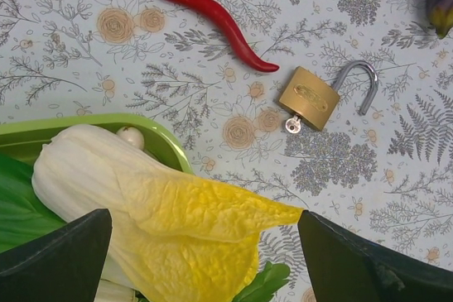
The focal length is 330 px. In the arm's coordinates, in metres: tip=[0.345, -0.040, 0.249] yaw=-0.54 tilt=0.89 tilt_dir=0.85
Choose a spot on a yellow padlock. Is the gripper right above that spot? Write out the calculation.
Yellow padlock: at (309, 98)
Spot straight below the gripper: (186, 205)
Offset right in the picture ≈ 0.167 m
Offset up in the picture ≈ 0.109 m
Picture right, in the arm's axes = (cos(yaw), sin(yaw)) = (cos(-0.54), sin(-0.54)) = (0.858, -0.514)
Picture up, in the arm's axes = (-sin(yaw), cos(yaw)) = (0.514, 0.858)
Move = offset right * picture right + offset up * picture up = 0.167 * (0.858, -0.514) + 0.109 * (0.514, 0.858) = (0.199, 0.008) m
Target = tip + move = (0.345, -0.040) + (0.199, 0.008) = (0.544, -0.032) m
Distance to move = sqrt(0.199^2 + 0.008^2) = 0.199 m
Lined up (within 0.02 m)? 0.199 >= 0.02, so no
